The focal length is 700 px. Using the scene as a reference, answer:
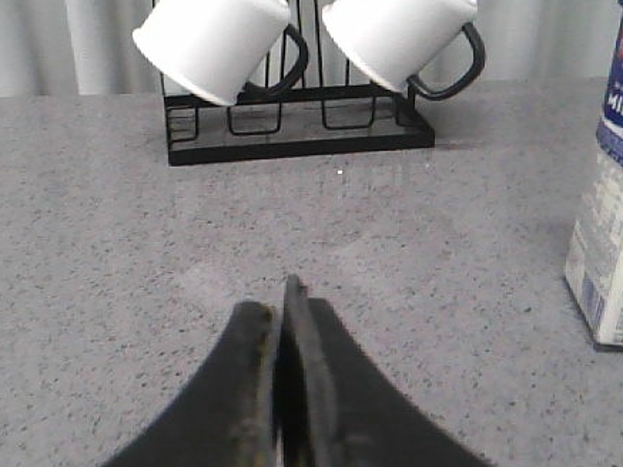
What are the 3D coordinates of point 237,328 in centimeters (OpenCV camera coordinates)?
(-1.2, 1.5, 10.9)

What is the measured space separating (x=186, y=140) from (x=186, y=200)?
10.2 centimetres

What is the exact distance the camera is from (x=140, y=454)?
0.072 m

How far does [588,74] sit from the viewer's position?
0.800 m

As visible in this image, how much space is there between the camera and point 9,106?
0.676m

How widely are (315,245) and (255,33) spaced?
0.533 ft

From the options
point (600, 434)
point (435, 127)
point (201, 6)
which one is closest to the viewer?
point (600, 434)

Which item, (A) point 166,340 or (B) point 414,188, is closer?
(A) point 166,340

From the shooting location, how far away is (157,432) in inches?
3.02

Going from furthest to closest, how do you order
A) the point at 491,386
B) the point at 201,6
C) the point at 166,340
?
the point at 201,6, the point at 166,340, the point at 491,386

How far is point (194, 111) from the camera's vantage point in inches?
25.85

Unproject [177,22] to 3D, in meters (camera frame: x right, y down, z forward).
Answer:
(-0.095, -0.150, 0.486)

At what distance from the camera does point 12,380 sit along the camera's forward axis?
35.0cm

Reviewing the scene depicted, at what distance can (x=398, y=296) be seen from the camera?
416mm

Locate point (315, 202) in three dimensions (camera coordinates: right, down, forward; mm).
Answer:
(3, -23, 513)

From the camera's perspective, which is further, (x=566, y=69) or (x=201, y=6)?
(x=566, y=69)

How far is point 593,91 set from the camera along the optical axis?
2.354 feet

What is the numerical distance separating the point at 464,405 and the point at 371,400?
273mm

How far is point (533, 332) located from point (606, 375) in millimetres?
41

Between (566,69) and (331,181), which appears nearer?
(331,181)

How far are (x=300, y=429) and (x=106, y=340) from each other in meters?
0.305

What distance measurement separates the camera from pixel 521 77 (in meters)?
0.794

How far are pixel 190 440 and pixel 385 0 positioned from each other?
0.480 m
